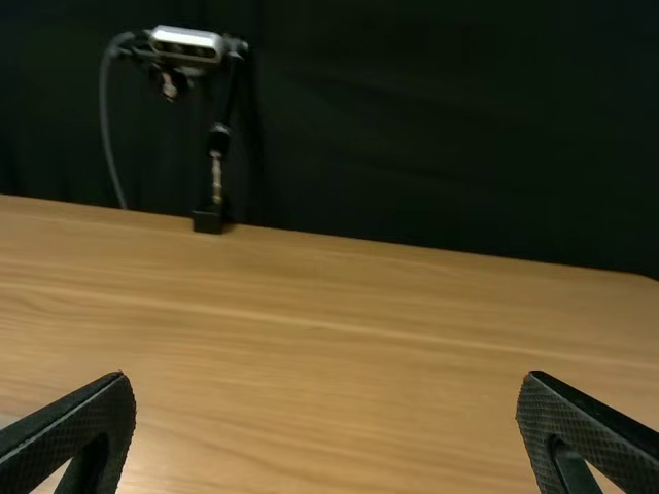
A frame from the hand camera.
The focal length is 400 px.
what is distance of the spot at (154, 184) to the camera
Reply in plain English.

About 73.3 cm.

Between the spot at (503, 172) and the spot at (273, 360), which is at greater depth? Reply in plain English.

It's the spot at (503, 172).

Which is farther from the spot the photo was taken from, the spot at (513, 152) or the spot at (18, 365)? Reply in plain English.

The spot at (513, 152), by depth.

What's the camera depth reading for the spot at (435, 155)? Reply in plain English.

Looks like 66.3 cm.

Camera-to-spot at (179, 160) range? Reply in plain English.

Close to 71.0 cm.

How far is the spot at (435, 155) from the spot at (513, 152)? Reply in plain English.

About 12.3 cm, straight-line.

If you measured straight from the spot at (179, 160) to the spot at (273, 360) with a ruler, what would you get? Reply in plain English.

Straight line: 46.8 cm.

